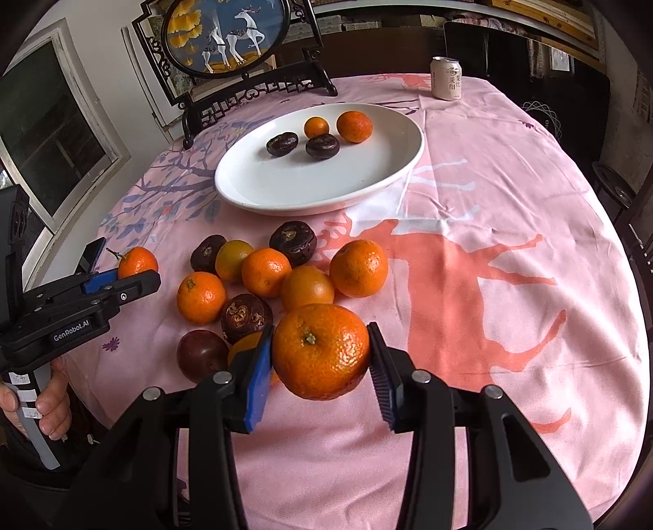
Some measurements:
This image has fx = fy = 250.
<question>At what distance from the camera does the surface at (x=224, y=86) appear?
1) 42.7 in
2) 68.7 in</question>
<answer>1</answer>
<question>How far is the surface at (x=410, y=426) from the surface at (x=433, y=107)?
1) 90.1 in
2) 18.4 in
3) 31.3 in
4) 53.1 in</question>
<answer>2</answer>
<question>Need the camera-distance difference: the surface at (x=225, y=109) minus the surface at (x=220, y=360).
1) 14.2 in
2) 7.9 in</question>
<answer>1</answer>
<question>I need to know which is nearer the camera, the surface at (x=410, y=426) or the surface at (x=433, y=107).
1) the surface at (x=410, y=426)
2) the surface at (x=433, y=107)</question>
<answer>1</answer>
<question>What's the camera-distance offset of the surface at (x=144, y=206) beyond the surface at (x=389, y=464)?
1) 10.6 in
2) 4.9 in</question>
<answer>1</answer>
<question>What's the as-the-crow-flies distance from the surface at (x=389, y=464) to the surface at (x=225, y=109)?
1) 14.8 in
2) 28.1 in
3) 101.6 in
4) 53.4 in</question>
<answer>2</answer>
